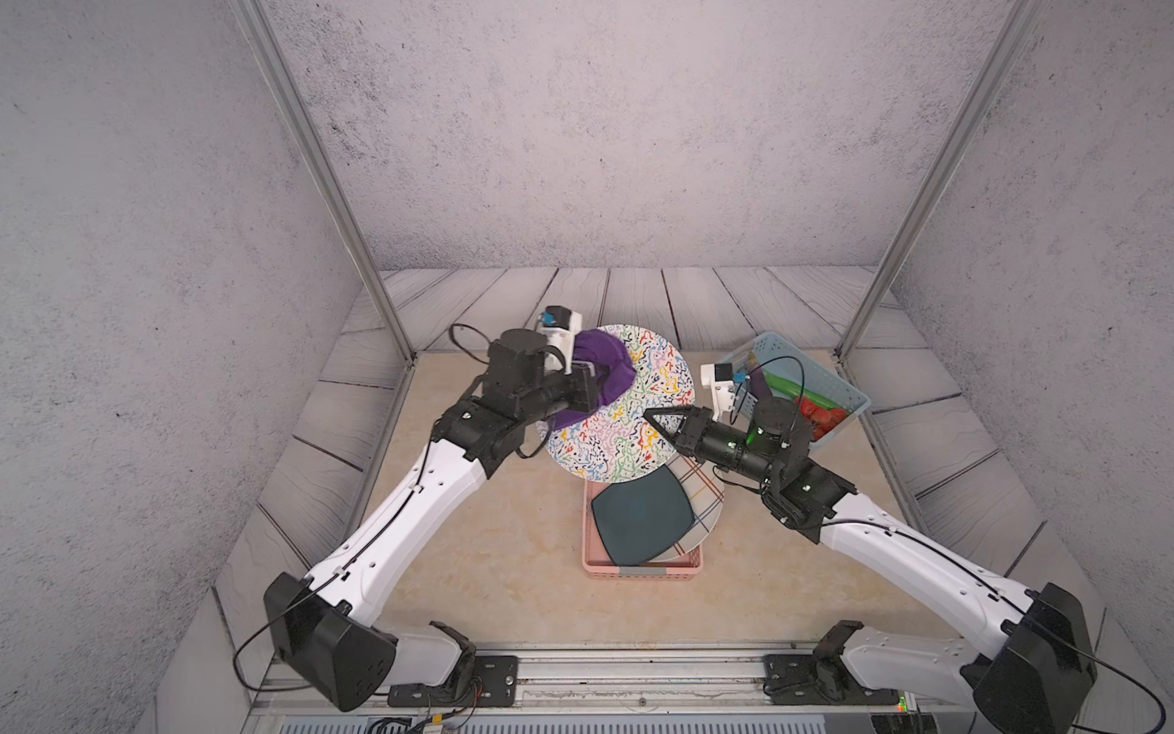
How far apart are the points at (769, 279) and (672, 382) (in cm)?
55.3
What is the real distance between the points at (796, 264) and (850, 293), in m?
0.18
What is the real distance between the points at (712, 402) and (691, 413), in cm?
3.4
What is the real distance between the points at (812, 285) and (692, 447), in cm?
72.5
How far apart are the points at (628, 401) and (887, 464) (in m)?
0.72
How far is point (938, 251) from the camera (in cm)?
93.1
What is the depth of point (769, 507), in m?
0.57
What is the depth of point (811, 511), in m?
0.54
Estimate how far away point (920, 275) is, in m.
0.98
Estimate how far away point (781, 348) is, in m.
1.17
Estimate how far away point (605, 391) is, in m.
0.70
